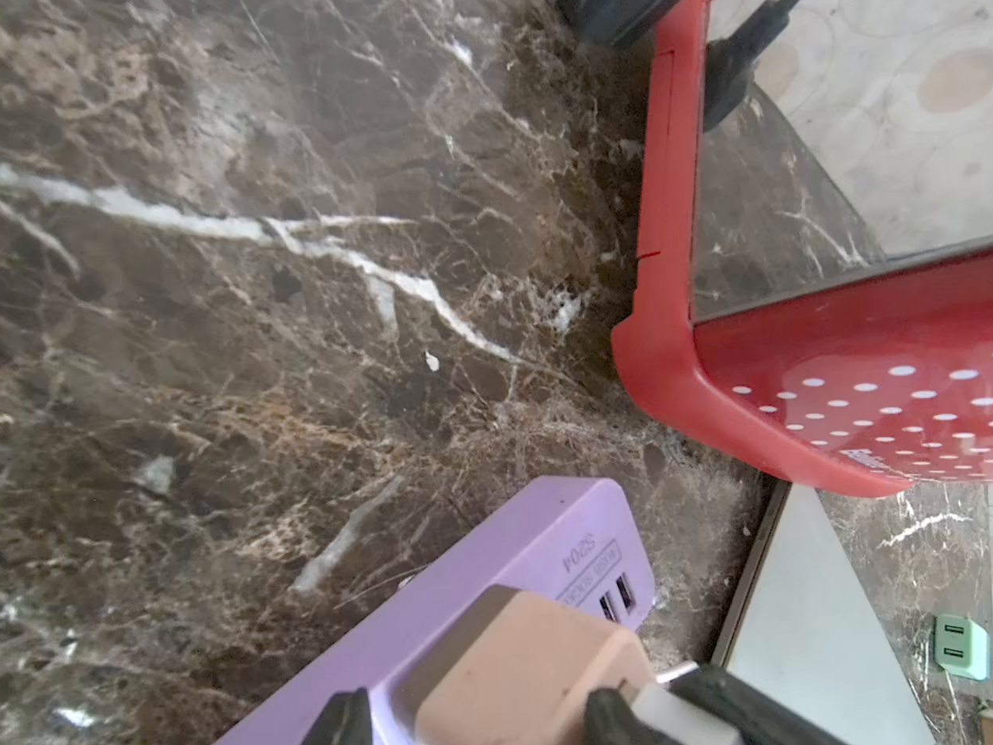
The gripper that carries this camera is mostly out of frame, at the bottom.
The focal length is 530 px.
**lateral offset of the purple power strip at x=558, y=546 from the gripper fingers?
A: left 2.7cm
B: right 2.7cm**
B

**Determine the axial distance between the fingertips and the purple power strip.
A: 6.3cm
B: 12.3cm**
A

